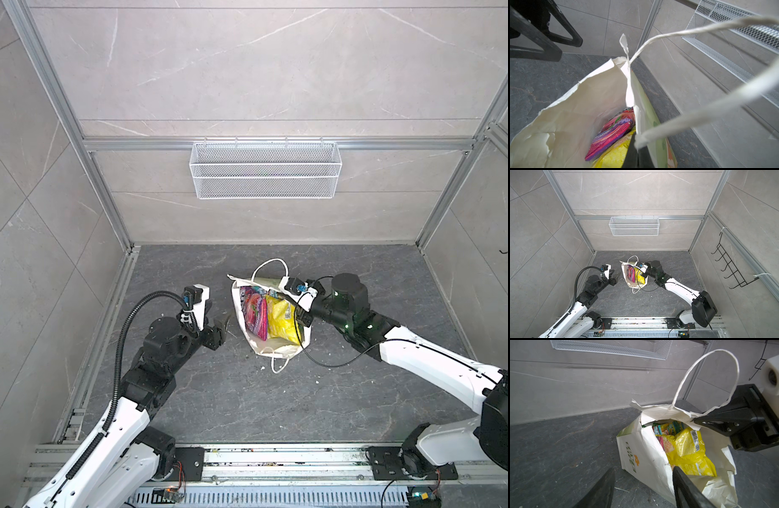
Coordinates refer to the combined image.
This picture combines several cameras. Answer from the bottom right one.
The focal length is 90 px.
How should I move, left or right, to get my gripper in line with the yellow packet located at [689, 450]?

right

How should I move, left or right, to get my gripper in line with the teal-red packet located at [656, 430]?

right

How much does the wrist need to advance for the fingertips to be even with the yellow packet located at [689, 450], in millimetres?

roughly 107 mm

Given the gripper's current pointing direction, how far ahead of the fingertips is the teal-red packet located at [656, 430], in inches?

roughly 7.2 in

